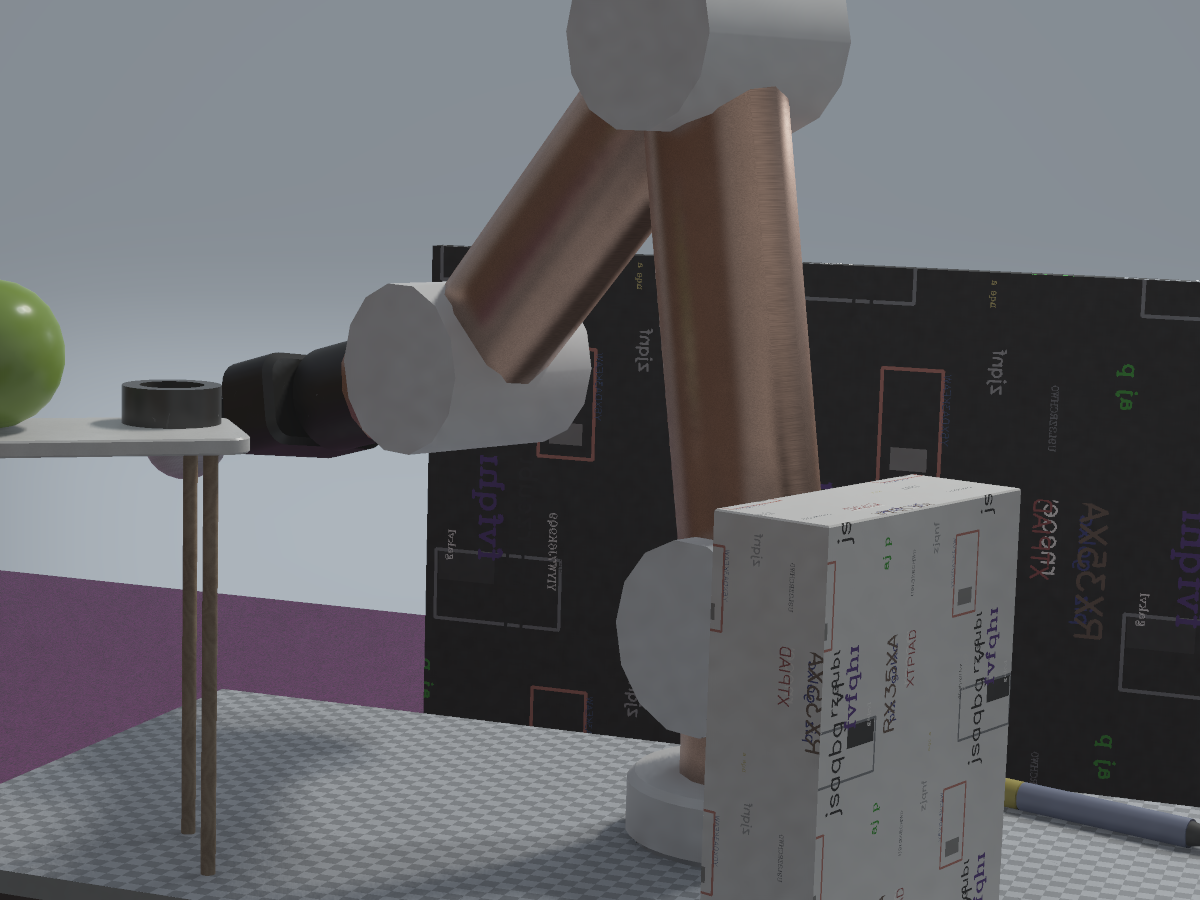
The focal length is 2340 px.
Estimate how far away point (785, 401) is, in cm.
118.3
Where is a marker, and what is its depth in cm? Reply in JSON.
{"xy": [1102, 813], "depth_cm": 125.8}
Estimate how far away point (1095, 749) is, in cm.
168.0
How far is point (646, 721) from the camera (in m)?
1.797
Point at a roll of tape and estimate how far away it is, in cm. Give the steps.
Location: (171, 404)
Opposite edges: (122, 404), (221, 404)
Size in the image = 221 - 122 = 99 px
Physical size ≈ 4.8 cm
Distance = focal length × physical size / size in the image = 2340 × 4.8 / 99 = 113.5 cm
